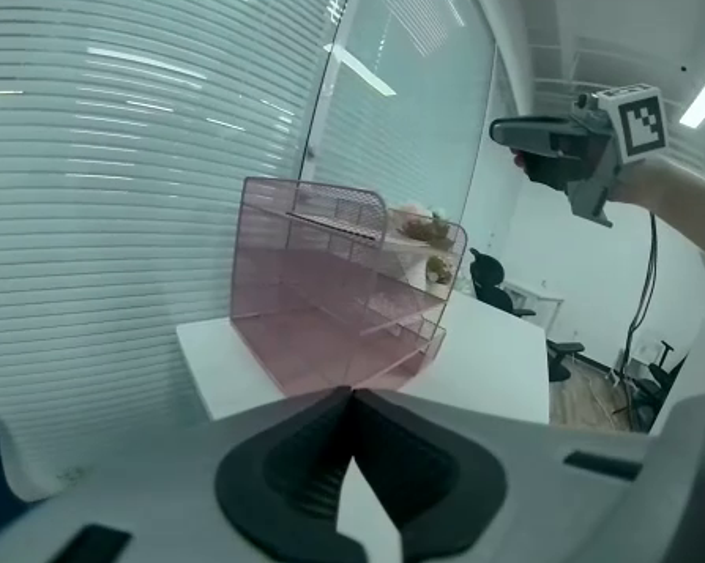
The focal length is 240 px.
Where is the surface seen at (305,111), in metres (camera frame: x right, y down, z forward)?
(-0.104, -0.373, 0.449)

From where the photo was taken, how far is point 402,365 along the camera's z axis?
16.66 inches

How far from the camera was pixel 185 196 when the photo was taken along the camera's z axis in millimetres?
350

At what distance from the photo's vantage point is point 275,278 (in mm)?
333

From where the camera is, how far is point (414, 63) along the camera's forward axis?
1.994 feet

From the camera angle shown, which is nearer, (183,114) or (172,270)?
(183,114)

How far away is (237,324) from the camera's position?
42.9 centimetres

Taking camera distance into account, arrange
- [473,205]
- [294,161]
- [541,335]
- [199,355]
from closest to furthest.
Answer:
[199,355], [294,161], [541,335], [473,205]

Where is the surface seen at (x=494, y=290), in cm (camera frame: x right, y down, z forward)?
(77.8, 5.4, 119.1)

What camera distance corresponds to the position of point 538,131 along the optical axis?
186 millimetres

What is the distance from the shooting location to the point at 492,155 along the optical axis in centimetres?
142.4

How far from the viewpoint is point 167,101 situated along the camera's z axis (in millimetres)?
267

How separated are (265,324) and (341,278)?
18.5 cm

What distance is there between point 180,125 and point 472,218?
1.592m

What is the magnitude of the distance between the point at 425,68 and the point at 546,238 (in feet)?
8.813

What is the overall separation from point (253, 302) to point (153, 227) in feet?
0.706

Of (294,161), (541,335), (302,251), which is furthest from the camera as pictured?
(541,335)

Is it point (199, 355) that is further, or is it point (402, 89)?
point (402, 89)

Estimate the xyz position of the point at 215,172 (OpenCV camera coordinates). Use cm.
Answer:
(-24.9, -19.6, 37.4)

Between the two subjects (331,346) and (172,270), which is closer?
(331,346)

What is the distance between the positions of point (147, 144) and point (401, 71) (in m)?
0.719

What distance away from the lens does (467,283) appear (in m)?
1.465

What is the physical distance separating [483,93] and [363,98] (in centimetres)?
107.4
